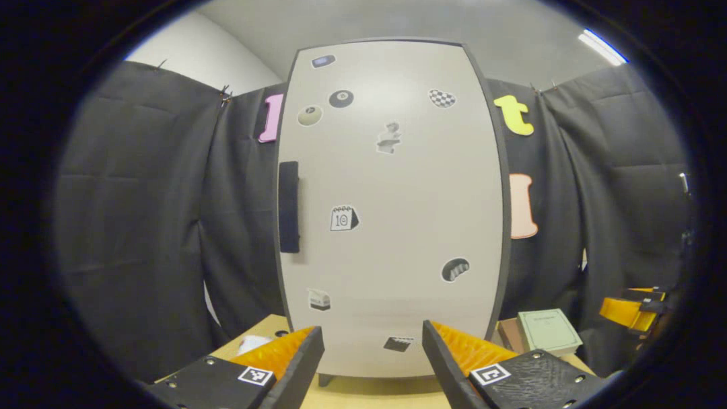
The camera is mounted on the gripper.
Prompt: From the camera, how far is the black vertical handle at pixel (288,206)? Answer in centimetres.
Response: Around 31.1 centimetres.

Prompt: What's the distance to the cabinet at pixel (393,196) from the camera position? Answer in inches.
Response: Around 11.9 inches.

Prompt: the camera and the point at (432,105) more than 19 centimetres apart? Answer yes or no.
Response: Yes.

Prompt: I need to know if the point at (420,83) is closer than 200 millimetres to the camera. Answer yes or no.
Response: No.

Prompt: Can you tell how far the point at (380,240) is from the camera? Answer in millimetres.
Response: Around 302 millimetres.

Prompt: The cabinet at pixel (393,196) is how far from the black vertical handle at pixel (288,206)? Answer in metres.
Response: Around 0.157 metres.

